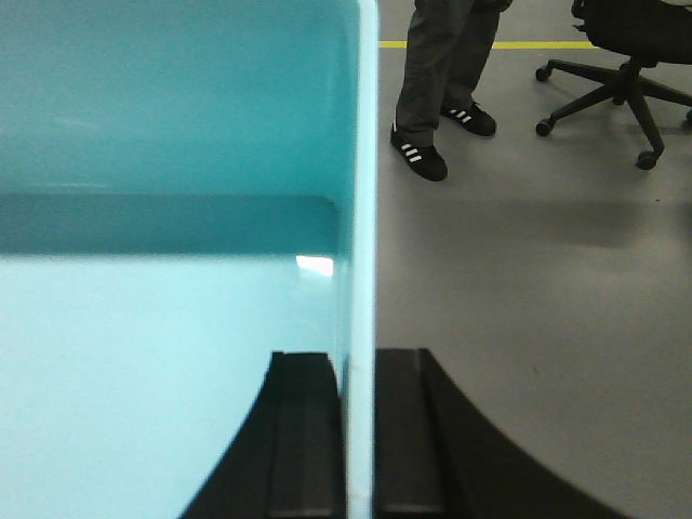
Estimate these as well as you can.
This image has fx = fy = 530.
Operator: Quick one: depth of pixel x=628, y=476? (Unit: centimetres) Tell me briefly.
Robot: That's 116.5 centimetres.
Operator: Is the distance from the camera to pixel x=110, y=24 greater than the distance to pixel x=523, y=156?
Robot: nope
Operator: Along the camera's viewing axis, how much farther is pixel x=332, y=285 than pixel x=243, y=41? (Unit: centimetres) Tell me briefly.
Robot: Pixel x=332, y=285 is 4.7 centimetres farther back.
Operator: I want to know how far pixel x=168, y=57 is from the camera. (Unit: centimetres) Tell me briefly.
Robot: Depth: 19.3 centimetres.
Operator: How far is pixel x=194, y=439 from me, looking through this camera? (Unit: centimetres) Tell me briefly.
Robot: Pixel x=194, y=439 sits about 20.5 centimetres away.
